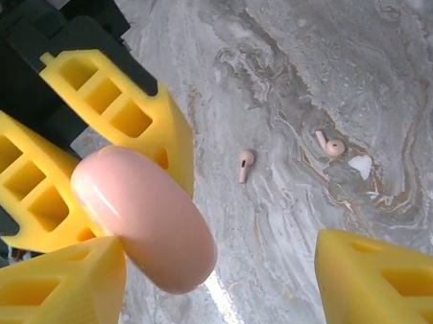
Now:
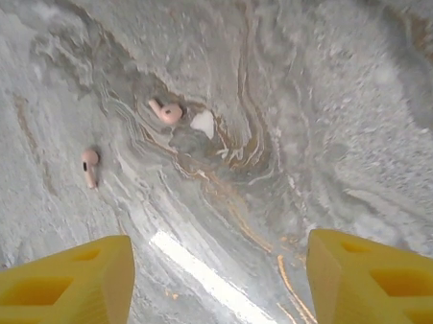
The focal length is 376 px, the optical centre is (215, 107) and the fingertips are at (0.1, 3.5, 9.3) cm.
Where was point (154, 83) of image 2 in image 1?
[323, 118]
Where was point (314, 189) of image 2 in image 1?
out of view
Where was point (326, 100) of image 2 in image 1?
out of view
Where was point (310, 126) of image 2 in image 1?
out of view
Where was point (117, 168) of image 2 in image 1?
[268, 174]
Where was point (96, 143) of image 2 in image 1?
[255, 148]
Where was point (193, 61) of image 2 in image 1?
[366, 113]
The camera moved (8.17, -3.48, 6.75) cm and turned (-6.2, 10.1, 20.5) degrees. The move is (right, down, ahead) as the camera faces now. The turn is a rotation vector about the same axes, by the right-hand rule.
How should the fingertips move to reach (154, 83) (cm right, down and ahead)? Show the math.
In image 1: (323, 118)
Lens distortion: small
Corrected for the turn = (323, 118) rotated by (6.2, -10.1, -20.5) degrees = (246, 52)
Shift in x = 246 - 154 = 92 px
Pixels from centre = 246 - 215 = 31 px
Depth = (focal length · move right - pixels from centre · move ahead) / shift = (376 · 8.17 - 31 · 6.75) / 92 = (3071.92 - 209.25) / 92 = 2862.67 / 92 = 31.1 cm
Right of the camera = (x - centre x) · depth / focal length = (154 - 215) · 31.1 / 376 = -5.0 cm
Down from the camera = (y - centre y) · depth / focal length = (83 - 107) · 31.1 / 376 = -2.0 cm
Offset = (right, down, depth) - fingertips = (-5.0, -2.0, 31.1) - (0.1, 3.5, 9.3) = (-5.1, -5.5, 21.8) cm
Is that point where the fingertips would close? no
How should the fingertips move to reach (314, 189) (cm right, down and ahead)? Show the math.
In image 1: out of view, so can't triangulate
Depth ≈ 23.7 cm
Right of the camera = (x - centre x) · depth / focal length = (314 - 215) · 23.7 / 376 = 6.2 cm
Down from the camera = (y - centre y) · depth / focal length = (189 - 107) · 23.7 / 376 = 5.2 cm
Offset = (right, down, depth) - fingertips = (6.2, 5.2, 23.7) - (0.1, 3.5, 9.3) = (6.1, 1.7, 14.4) cm
Is that point where the fingertips would close? no
